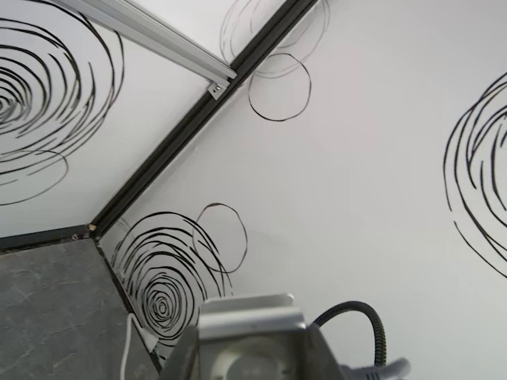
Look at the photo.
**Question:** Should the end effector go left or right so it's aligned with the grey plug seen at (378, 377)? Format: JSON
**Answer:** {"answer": "right"}

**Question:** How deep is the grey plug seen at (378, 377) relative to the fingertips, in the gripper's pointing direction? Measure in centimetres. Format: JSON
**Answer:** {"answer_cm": 0.8}

